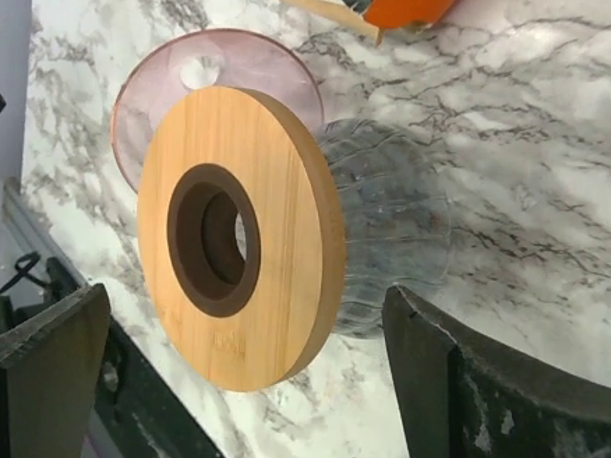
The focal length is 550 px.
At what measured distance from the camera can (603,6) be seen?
20.8 cm

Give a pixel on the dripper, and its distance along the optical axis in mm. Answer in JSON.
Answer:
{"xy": [394, 231], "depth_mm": 239}

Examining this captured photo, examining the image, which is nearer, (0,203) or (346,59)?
(346,59)

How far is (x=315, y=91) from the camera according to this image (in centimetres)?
30.8

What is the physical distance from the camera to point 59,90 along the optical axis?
576 mm

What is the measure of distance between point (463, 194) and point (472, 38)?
0.226ft

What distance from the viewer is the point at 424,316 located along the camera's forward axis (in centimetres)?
11.7

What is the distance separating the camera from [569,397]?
2.94 inches

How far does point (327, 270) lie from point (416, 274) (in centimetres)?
8.5

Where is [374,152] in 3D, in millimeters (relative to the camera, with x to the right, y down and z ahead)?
(30, -34, 245)

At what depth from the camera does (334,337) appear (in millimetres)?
322

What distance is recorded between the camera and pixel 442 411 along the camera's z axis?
0.332 ft

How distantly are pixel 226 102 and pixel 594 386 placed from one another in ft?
0.503

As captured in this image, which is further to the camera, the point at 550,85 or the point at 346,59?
the point at 346,59

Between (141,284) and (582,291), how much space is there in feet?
1.205

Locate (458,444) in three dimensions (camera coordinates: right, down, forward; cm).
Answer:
(2.6, 3.6, 9.4)

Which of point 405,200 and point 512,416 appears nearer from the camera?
point 512,416

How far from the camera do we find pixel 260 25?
34.0cm
